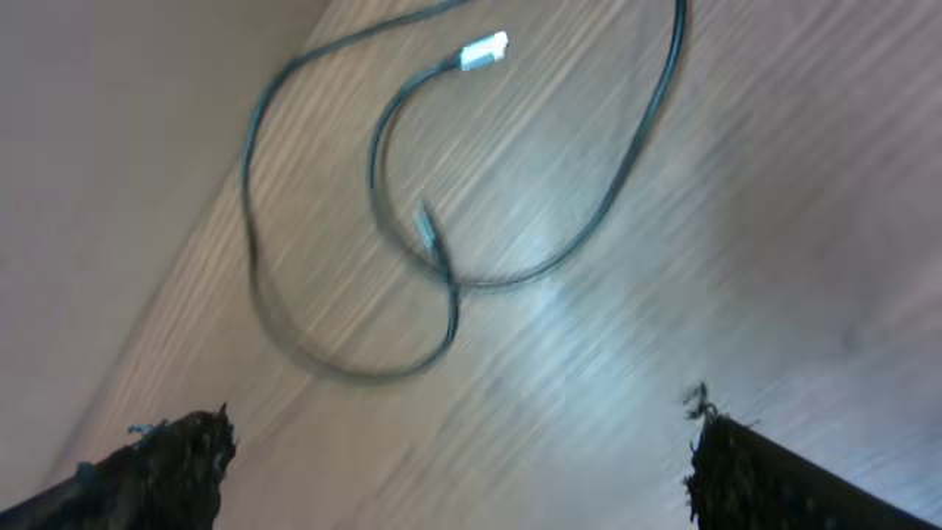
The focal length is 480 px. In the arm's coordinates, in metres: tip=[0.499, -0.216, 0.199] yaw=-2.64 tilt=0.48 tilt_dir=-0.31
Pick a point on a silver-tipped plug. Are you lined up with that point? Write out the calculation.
Silver-tipped plug: at (486, 50)
Spot straight below the gripper: (584, 294)
Gap right in the picture ≈ -0.062 m
Gap up in the picture ≈ 0.148 m
Picture right, in the arm's axes = (cos(yaw), sin(yaw)) = (cos(-2.64), sin(-2.64)) = (-0.877, -0.481)
Picture up, in the arm's axes = (-sin(yaw), cos(yaw)) = (0.481, -0.877)
Move = gap right · picture right + gap up · picture up = -0.062 · (-0.877, -0.481) + 0.148 · (0.481, -0.877) = (0.126, -0.100) m
Goal = tip + move = (0.499, -0.216) + (0.126, -0.100) = (0.625, -0.316) m
Distance to move = √(0.126² + (-0.100)²) = 0.161 m
Lined up (within 0.02 m)? 0.161 ≥ 0.02, so no
